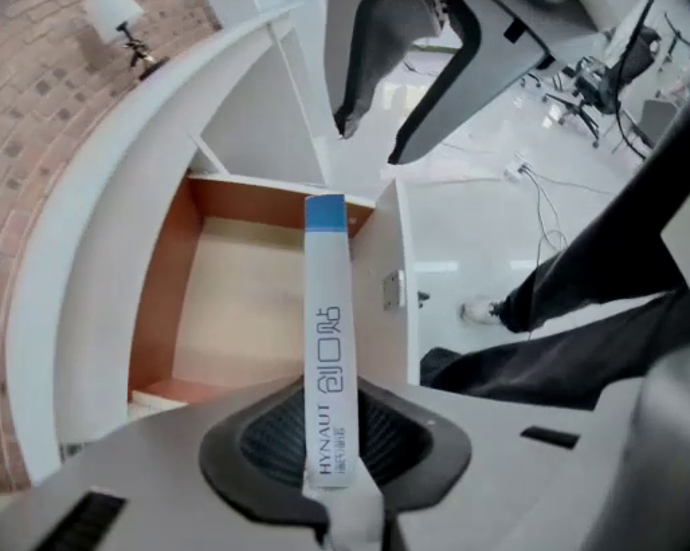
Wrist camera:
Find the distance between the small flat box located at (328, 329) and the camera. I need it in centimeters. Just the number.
9.1

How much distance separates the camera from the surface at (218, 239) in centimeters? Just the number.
29.8

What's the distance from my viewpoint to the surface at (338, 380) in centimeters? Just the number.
8.2

